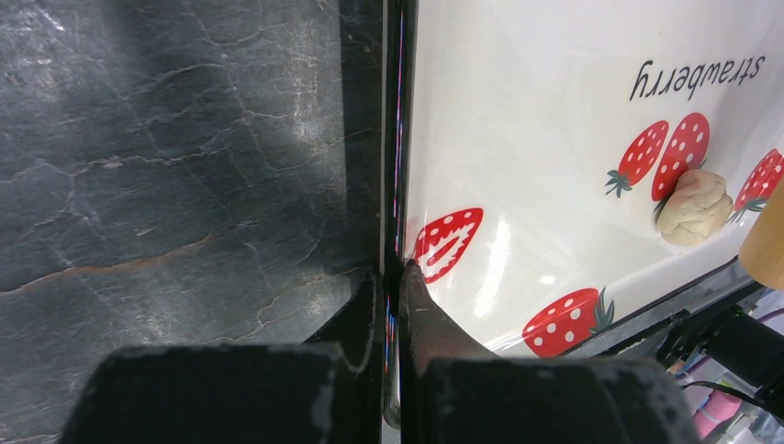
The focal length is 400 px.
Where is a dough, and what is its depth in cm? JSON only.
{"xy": [698, 208], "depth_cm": 22.8}
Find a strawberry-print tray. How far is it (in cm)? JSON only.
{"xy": [569, 111], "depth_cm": 15.8}
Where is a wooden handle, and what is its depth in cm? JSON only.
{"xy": [763, 244], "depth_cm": 21.4}
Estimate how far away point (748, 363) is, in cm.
41.3
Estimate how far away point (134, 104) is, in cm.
8.8
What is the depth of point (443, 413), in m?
0.03
